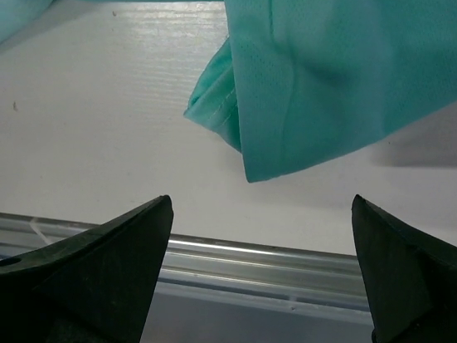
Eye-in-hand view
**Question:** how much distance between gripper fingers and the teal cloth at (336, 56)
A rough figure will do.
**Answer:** 7 cm

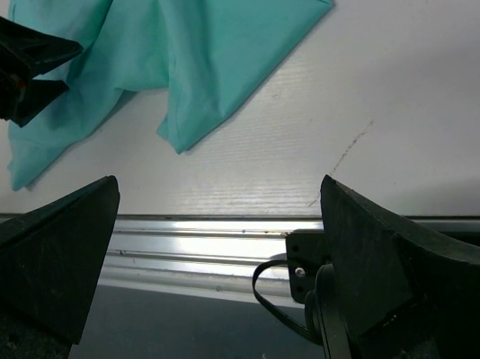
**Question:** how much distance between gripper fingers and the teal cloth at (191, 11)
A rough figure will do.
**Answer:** 28 cm

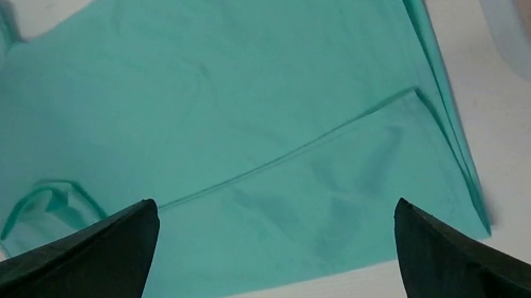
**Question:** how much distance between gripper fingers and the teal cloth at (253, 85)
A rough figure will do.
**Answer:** 23 cm

